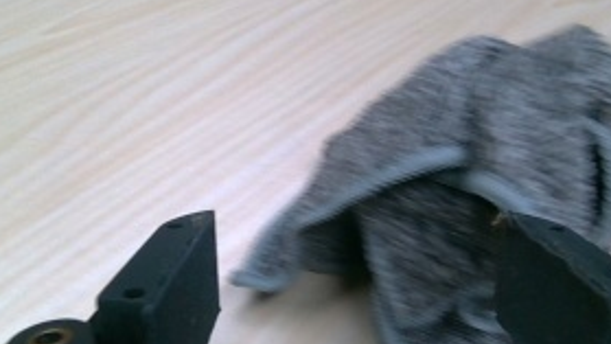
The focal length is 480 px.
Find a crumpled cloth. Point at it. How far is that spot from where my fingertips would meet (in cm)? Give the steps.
Where the fingertips would meet: pixel (358, 253), depth: about 11.4 cm
Crumpled cloth: pixel (489, 211), depth: about 12.8 cm
Ahead = object depth - fingertip depth = 12.8 - 11.4 = 1.4 cm
Right of the fingertips: about 3.7 cm
Down from the fingertips: about -1.0 cm
Total distance = sqrt(ahead^2 + right^2 + down^2) = sqrt(1.4^2 + 3.7^2 + (-1.0)^2) = 4.1 cm
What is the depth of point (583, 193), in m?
0.125
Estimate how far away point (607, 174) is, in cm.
13.4
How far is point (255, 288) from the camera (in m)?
0.173
